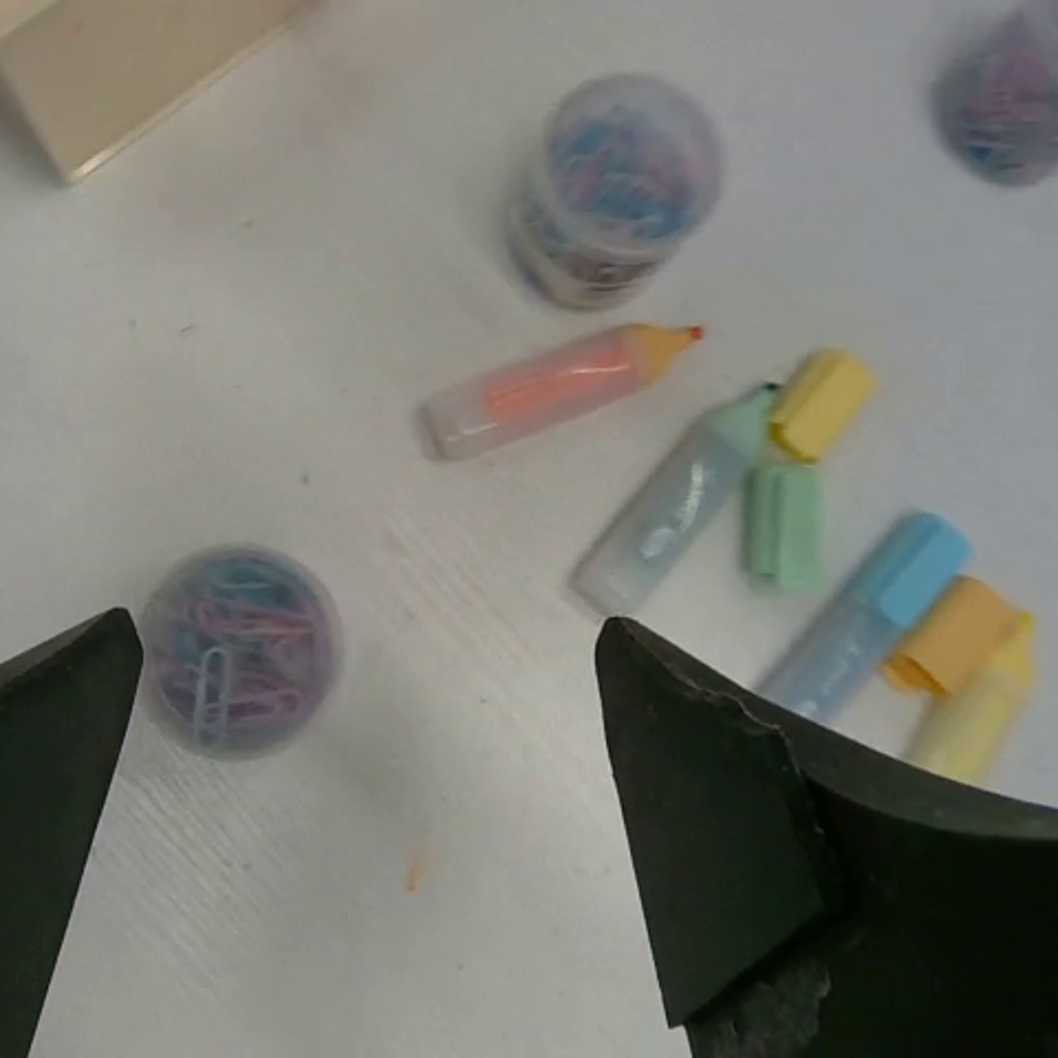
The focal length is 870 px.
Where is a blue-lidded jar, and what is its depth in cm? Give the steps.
Pixel: (618, 186)
Edges: (545, 130), (675, 249)
Apparent size = √((675 − 545)² + (249 − 130)²) = 176 px
Real size ≈ 5.5 cm
Depth = focal length × real size / apparent size = 870 × 5.5 / 176 = 27.2 cm
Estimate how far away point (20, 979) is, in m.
0.107
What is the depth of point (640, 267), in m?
0.282
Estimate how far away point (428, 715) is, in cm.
29.1
